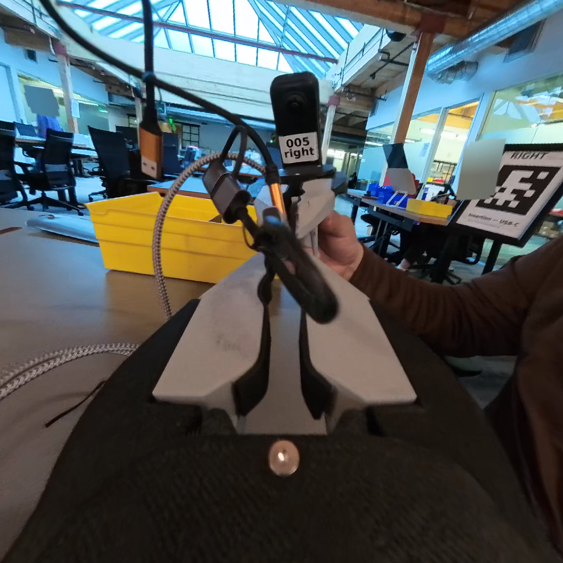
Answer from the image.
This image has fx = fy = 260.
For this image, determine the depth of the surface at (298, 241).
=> 3.5 in
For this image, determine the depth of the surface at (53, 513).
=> 1.9 in
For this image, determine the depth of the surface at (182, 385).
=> 2.7 in
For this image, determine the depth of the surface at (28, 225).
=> 21.7 in
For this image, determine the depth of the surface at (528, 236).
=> 28.2 in
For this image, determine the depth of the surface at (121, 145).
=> 80.1 in
